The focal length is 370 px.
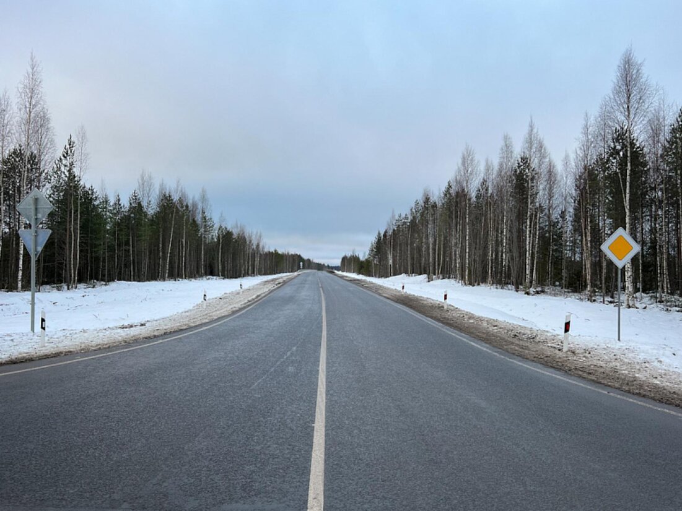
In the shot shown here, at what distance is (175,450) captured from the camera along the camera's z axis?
370cm

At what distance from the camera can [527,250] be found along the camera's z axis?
102 feet

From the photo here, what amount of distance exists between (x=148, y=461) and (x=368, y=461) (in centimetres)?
207

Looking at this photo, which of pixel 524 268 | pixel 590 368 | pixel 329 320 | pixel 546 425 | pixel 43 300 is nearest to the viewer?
pixel 546 425

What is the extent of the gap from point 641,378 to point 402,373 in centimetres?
491

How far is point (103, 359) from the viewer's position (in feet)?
25.8

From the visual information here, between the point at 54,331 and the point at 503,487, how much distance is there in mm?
13497

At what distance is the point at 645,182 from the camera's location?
30.1 meters

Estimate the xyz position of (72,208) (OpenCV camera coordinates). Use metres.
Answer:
(-24.47, -4.32, 33.53)

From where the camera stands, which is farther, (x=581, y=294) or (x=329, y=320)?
(x=581, y=294)

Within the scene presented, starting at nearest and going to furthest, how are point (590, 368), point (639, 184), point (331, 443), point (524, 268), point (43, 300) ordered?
1. point (331, 443)
2. point (590, 368)
3. point (43, 300)
4. point (639, 184)
5. point (524, 268)

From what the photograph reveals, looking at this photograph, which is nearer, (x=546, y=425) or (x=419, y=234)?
(x=546, y=425)

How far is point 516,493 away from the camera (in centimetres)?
301

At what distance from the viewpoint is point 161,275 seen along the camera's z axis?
62217mm

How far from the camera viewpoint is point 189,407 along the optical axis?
4.92m

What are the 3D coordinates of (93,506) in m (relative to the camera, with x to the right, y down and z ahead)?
(-1.85, 1.89, 2.76)

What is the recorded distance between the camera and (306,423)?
14.6 feet

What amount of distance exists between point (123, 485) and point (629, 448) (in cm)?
508

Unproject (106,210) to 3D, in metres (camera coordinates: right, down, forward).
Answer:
(-32.46, -6.30, 50.94)

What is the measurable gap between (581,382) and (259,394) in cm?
595

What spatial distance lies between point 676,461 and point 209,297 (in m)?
25.1

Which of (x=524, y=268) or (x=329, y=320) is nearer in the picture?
(x=329, y=320)

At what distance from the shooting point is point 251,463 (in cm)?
344
